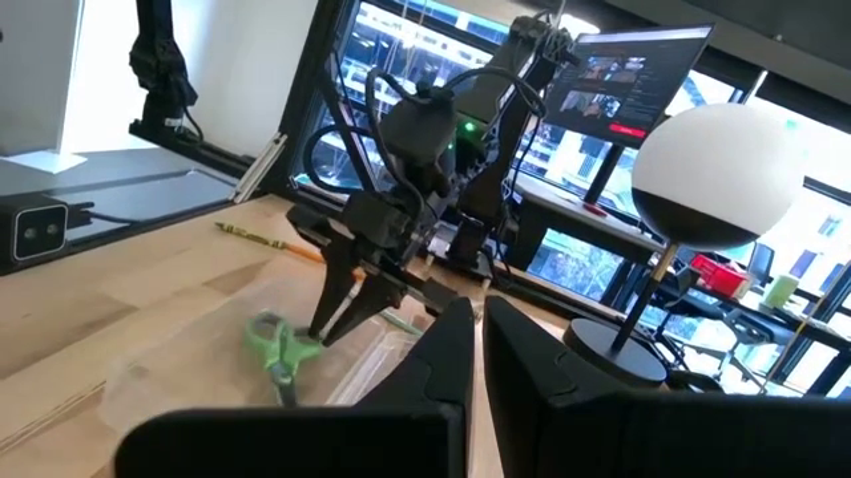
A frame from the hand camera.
tcp to the green-handled scissors along the approach axis, how far
[mm] Leave out the unit.

235

Must the end effector translate rightward to align with the green-handled scissors? (Y/N)

N

State the up/down offset of the green-handled scissors from the gripper's pointing line in the tool frame. [mm] Leave out the unit. Use signs: + is down.

+172

